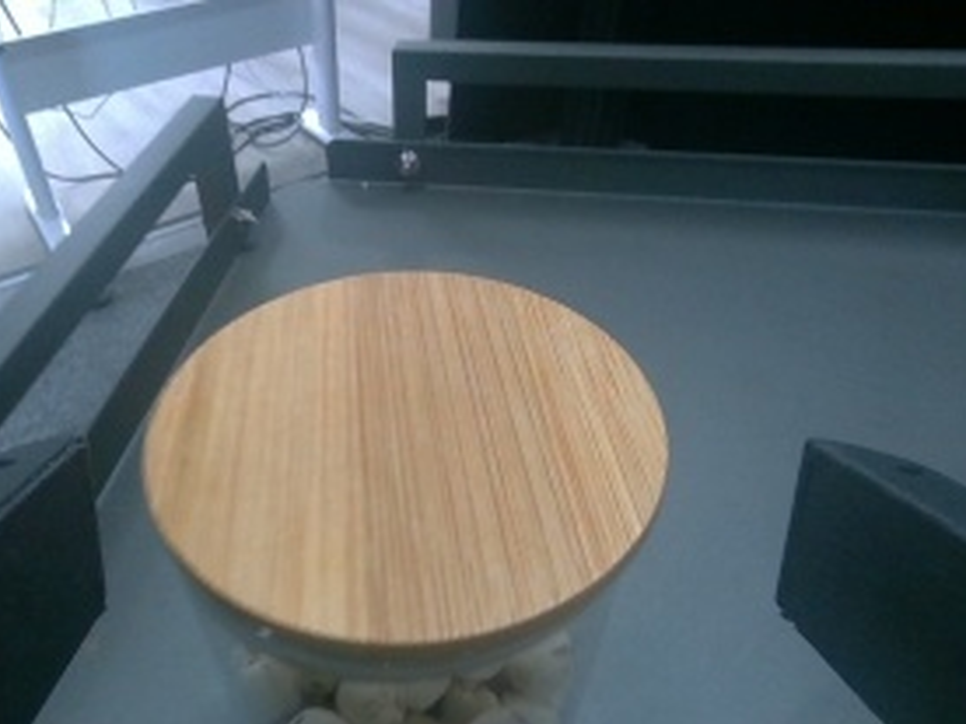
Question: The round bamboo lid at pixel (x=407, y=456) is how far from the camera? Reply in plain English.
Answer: Close to 94 mm.

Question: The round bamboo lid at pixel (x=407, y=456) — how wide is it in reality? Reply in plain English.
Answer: Something like 63 mm.

